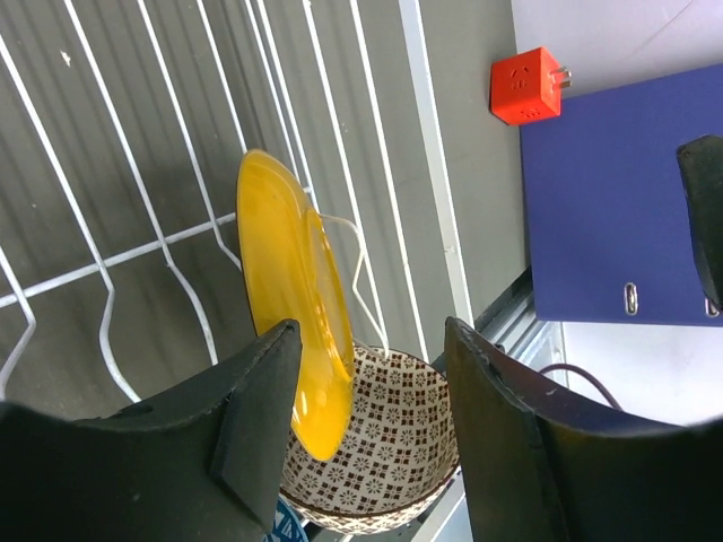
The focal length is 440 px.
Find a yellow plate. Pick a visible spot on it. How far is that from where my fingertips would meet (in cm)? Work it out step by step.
Where the fingertips would meet: at (370, 328), depth ≈ 14.9 cm
Yellow plate: at (289, 265), depth ≈ 16.4 cm
Forward = object depth - fingertip depth = 16.4 - 14.9 = 1.5 cm
Right of the fingertips ≈ -3.0 cm
Down from the fingertips ≈ -2.1 cm
Total distance = sqrt(forward^2 + right^2 + down^2) = sqrt(1.5^2 + (-3.0)^2 + (-2.1)^2) = 4.0 cm
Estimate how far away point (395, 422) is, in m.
0.286
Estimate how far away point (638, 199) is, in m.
0.513
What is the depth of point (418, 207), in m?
0.411
